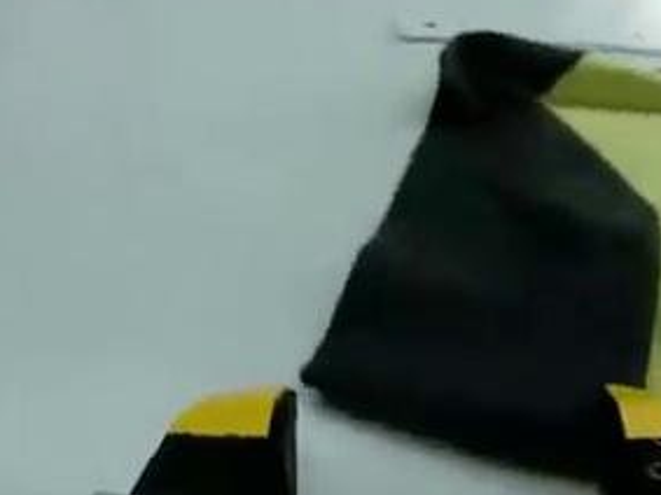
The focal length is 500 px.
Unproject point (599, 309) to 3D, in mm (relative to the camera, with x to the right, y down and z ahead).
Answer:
(94, 24, 157)

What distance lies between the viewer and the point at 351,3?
1.407ft

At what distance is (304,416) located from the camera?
153 mm

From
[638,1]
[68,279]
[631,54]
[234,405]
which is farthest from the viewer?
[638,1]

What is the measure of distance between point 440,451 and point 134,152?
0.707ft

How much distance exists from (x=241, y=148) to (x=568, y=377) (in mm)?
193

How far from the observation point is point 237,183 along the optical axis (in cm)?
23.8

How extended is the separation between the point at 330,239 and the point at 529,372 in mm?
99

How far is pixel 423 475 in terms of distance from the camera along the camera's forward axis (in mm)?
136

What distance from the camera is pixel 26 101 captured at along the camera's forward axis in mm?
313

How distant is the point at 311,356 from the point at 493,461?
0.068 meters

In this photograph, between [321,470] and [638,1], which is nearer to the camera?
[321,470]

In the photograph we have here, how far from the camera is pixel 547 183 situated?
0.692ft

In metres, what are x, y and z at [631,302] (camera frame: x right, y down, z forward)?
(0.108, 0.023, 0.157)

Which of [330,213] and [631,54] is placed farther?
[631,54]

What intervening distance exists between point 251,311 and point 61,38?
0.392m

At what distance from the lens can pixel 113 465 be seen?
139mm

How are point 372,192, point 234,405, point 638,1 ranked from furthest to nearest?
point 638,1 > point 372,192 > point 234,405

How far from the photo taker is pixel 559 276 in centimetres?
17.2

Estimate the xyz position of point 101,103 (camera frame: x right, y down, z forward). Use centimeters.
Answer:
(-16.0, -8.9, 30.3)

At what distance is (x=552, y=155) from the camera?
0.225 m

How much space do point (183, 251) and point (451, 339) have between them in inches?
4.58
